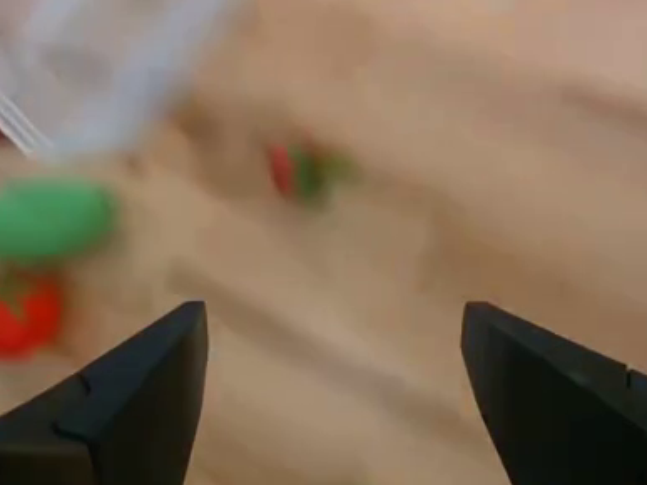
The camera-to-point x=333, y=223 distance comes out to 302 mm.
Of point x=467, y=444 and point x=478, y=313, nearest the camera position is point x=478, y=313.
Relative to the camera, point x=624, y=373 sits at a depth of 77 mm.
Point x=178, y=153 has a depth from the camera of 326 mm.
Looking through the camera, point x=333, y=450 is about 292 mm away.
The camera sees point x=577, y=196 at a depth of 277 mm.
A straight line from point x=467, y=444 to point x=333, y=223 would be 133 mm long.
